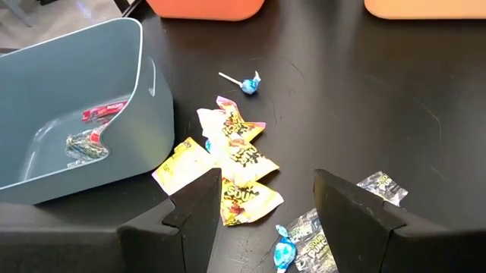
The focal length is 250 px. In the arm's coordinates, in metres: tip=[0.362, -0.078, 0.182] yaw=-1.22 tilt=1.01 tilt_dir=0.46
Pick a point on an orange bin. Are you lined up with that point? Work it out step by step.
Orange bin: pixel (225, 14)
Spot straight below the gripper: (285, 257)
Error right in the picture: about -0.069 m
Error up in the picture: about 0.403 m
Picture right, in the arm's axes = (cos(yaw), sin(yaw)) = (cos(-1.22), sin(-1.22)) = (0.344, -0.939)
Picture up, in the arm's axes = (-sin(yaw), cos(yaw)) = (0.939, 0.344)
Move = error right * picture right + error up * picture up = -0.069 * (0.344, -0.939) + 0.403 * (0.939, 0.344) = (0.355, 0.203) m
Goal = tip + move = (0.362, -0.078) + (0.355, 0.203) = (0.717, 0.125) m
Length of the move = sqrt(0.355^2 + 0.203^2) = 0.409 m
Lined up (within 0.02 m)? 0.409 >= 0.02, so no
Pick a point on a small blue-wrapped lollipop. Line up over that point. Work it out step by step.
Small blue-wrapped lollipop: pixel (248, 86)
Spot straight below the gripper: (285, 257)
Error right in the picture: about -0.030 m
Error up in the picture: about 0.223 m
Picture right, in the arm's axes = (cos(yaw), sin(yaw)) = (cos(-1.22), sin(-1.22)) = (0.344, -0.939)
Picture up, in the arm's axes = (-sin(yaw), cos(yaw)) = (0.939, 0.344)
Move = error right * picture right + error up * picture up = -0.030 * (0.344, -0.939) + 0.223 * (0.939, 0.344) = (0.199, 0.105) m
Goal = tip + move = (0.362, -0.078) + (0.199, 0.105) = (0.561, 0.027) m
Length of the move = sqrt(0.199^2 + 0.105^2) = 0.225 m
Lined up already (within 0.02 m)? 0.225 >= 0.02, so no
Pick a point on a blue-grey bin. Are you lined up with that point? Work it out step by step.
Blue-grey bin: pixel (88, 69)
Spot straight below the gripper: (285, 257)
Error right in the picture: about -0.264 m
Error up in the picture: about 0.252 m
Picture right, in the arm's axes = (cos(yaw), sin(yaw)) = (cos(-1.22), sin(-1.22)) = (0.344, -0.939)
Picture up, in the arm's axes = (-sin(yaw), cos(yaw)) = (0.939, 0.344)
Move = error right * picture right + error up * picture up = -0.264 * (0.344, -0.939) + 0.252 * (0.939, 0.344) = (0.146, 0.335) m
Goal = tip + move = (0.362, -0.078) + (0.146, 0.335) = (0.508, 0.257) m
Length of the move = sqrt(0.146^2 + 0.335^2) = 0.365 m
Lined up (within 0.02 m)? 0.365 >= 0.02, so no
